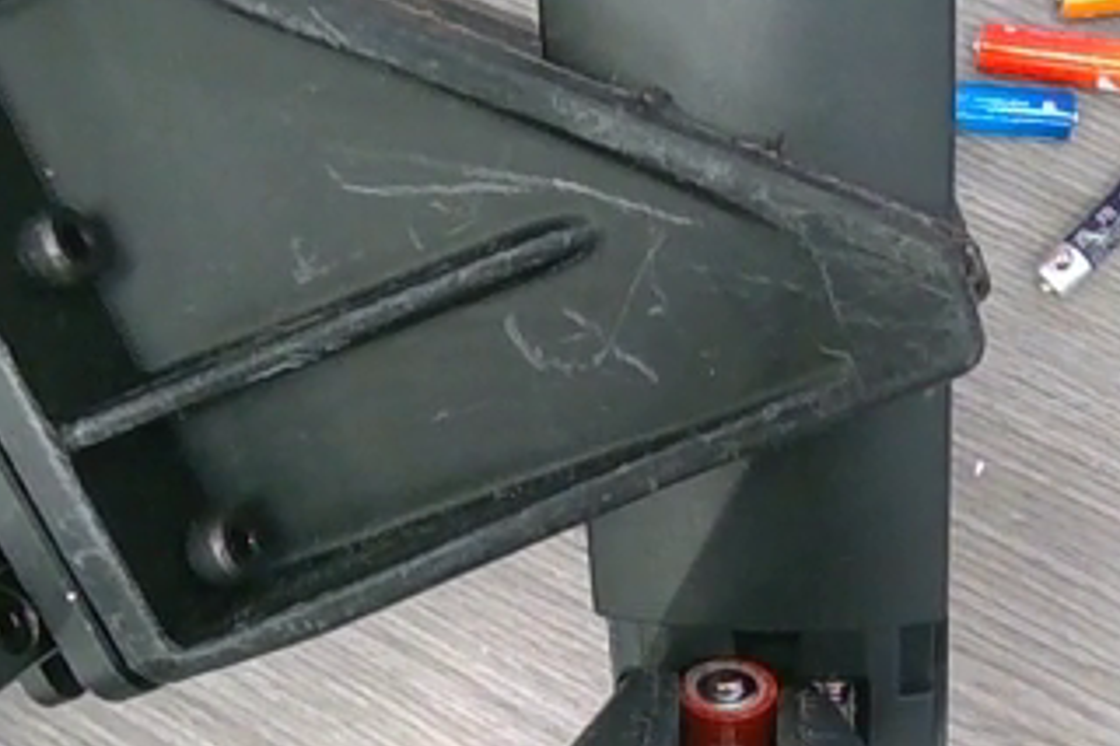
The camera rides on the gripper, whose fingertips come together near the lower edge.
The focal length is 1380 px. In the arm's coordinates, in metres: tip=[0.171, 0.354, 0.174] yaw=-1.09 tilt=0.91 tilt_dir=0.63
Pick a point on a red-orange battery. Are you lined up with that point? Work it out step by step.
Red-orange battery: at (729, 698)
Spot straight below the gripper: (721, 721)
Error right in the image: about 0.003 m
Error up in the image: about 0.004 m
Image right, in the arm's axes = (cos(yaw), sin(yaw)) = (cos(-1.09), sin(-1.09)) = (0.462, -0.887)
Image up, in the arm's axes = (-sin(yaw), cos(yaw)) = (0.887, 0.462)
Move = error right * image right + error up * image up = 0.003 * (0.462, -0.887) + 0.004 * (0.887, 0.462) = (0.005, -0.001) m
Target = tip + move = (0.171, 0.354) + (0.005, -0.001) = (0.176, 0.353) m
Length of the move = sqrt(0.005^2 + (-0.001)^2) = 0.005 m
Lined up (within 0.02 m)? 0.005 < 0.02, so yes
